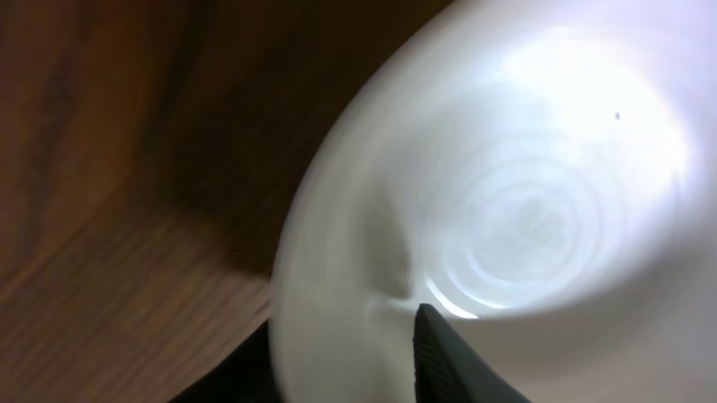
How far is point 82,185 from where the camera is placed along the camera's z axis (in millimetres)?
98

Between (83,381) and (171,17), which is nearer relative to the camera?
(171,17)

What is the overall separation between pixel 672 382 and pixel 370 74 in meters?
0.124

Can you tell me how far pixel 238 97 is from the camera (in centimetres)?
9.2

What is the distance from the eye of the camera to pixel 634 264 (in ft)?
0.321

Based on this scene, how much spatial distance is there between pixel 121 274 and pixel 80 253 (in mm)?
13

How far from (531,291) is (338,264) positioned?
5.4 cm

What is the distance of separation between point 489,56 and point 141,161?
0.092 metres

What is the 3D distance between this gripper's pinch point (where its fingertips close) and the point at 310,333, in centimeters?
1.2

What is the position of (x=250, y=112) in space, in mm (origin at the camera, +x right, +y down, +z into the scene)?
(-27, -22, 93)

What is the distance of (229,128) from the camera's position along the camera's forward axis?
0.094 metres

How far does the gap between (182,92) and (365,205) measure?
0.055 meters

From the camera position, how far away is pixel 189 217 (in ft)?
0.330

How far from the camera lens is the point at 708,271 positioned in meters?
0.098

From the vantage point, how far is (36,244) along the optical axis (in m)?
0.103

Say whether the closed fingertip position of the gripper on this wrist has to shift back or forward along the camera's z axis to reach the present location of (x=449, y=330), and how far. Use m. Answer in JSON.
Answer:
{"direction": "back", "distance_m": 0.018}

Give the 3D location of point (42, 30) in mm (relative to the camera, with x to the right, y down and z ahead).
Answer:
(-76, -41, 87)

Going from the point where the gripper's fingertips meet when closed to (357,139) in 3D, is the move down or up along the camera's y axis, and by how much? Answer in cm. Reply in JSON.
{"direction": "up", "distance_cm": 5.0}

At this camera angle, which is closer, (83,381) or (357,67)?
(357,67)

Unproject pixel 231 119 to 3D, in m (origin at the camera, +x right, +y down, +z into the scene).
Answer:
(-0.032, -0.021, 0.093)

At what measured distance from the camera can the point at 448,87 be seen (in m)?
0.085

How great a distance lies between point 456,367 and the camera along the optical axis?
0.202 ft

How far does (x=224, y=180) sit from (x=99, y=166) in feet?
0.111

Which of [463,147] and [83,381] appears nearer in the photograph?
[463,147]

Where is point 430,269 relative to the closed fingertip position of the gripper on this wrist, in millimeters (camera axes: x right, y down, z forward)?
(20, -16, 3)
